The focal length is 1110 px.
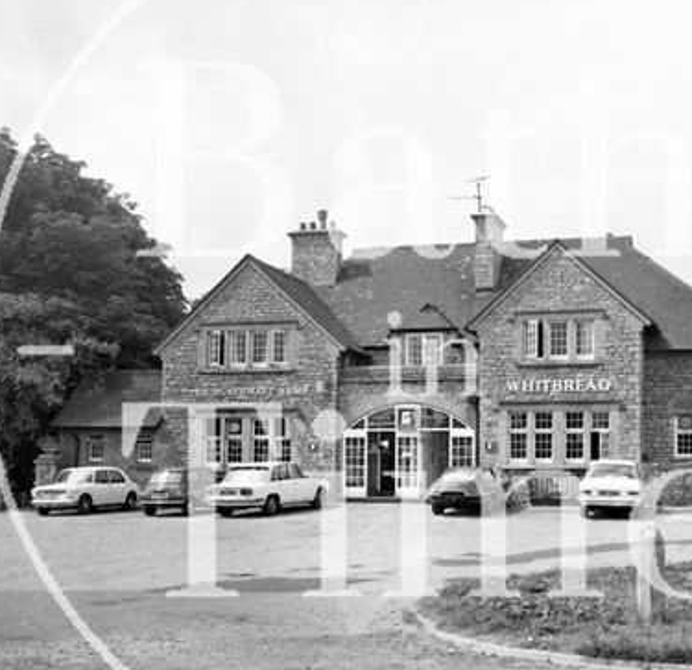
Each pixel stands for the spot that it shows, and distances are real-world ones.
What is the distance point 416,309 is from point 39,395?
48.3 feet

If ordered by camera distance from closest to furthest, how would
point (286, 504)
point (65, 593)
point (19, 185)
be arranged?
point (65, 593), point (286, 504), point (19, 185)

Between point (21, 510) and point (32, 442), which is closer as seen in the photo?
point (21, 510)

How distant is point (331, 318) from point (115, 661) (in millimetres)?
34688

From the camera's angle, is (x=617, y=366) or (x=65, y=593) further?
(x=617, y=366)

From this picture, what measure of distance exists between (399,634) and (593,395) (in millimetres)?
28280

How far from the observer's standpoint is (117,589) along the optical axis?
1491cm

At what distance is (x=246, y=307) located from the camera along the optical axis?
43514mm

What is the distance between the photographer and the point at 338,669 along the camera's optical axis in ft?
30.7

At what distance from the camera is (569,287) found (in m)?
39.4

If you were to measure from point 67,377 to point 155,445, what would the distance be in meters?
4.59

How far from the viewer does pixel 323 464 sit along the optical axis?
134ft

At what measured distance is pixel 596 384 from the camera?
126 feet

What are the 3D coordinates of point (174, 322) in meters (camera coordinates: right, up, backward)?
(-8.39, 0.61, -55.68)

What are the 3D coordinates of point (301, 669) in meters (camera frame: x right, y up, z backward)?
(-0.37, -2.83, -9.37)

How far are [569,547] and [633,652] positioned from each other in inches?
417

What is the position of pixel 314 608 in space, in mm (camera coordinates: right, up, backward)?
(-367, -3204, -13015)

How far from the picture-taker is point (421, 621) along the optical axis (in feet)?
38.6

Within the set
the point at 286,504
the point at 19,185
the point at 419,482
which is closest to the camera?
the point at 286,504

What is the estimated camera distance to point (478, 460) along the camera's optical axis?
3909 cm

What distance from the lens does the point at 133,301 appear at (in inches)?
2069

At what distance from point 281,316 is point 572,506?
1398 cm
